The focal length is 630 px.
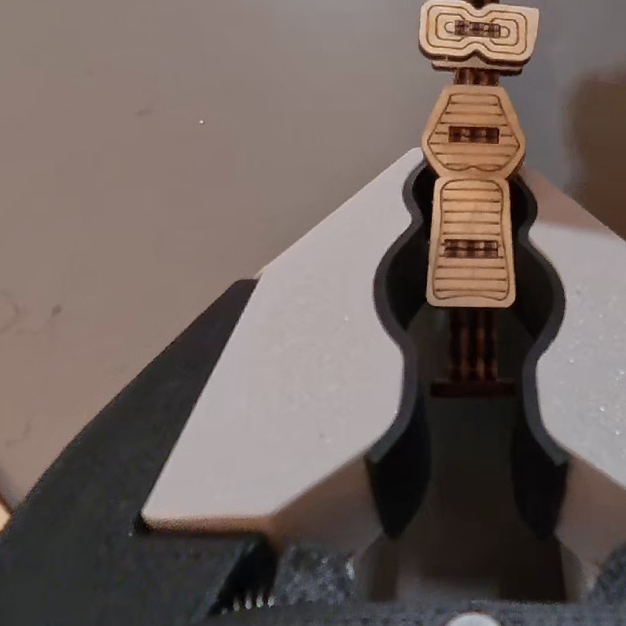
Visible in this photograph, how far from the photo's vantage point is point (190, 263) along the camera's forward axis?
0.151m

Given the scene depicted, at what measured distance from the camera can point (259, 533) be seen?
70 mm

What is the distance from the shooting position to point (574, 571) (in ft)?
0.443

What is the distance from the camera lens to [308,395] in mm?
82

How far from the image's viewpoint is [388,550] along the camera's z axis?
0.143 m

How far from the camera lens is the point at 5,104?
15.7cm

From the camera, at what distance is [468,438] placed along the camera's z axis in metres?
0.143
